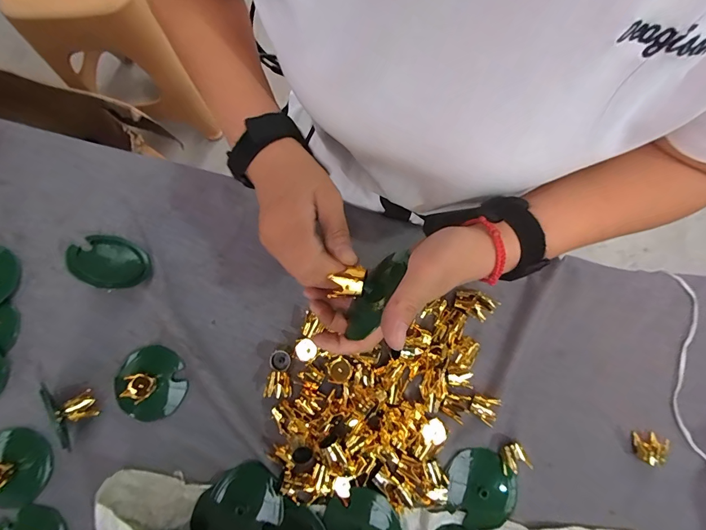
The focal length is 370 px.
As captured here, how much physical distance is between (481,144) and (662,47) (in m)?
0.095

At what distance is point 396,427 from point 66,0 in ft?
4.671

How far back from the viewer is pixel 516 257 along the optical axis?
0.267 meters

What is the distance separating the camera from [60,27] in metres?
0.768

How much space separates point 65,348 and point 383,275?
370mm

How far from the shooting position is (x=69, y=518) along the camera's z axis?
38.4 centimetres

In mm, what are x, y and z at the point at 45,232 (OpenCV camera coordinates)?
(-359, -39, 437)

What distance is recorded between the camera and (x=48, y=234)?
1.425 ft

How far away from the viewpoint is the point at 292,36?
24.5 centimetres

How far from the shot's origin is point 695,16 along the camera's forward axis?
0.167m

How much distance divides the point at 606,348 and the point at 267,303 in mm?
387

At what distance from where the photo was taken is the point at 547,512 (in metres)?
0.387

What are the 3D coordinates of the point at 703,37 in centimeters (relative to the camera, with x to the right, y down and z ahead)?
(16.0, -10.4, 17.1)

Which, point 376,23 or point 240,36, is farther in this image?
point 240,36

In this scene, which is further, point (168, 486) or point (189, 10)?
point (168, 486)

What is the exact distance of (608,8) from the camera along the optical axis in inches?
6.71

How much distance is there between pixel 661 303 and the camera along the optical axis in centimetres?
42.5

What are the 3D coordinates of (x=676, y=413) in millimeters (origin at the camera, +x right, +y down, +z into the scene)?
(346, 159, 400)

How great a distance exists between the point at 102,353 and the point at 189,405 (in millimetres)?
112

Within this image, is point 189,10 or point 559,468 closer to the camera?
point 189,10

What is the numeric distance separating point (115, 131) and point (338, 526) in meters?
0.986

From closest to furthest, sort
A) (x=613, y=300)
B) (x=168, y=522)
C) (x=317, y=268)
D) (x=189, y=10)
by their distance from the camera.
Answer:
(x=317, y=268) → (x=189, y=10) → (x=168, y=522) → (x=613, y=300)

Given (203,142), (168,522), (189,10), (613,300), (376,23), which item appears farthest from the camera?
(203,142)
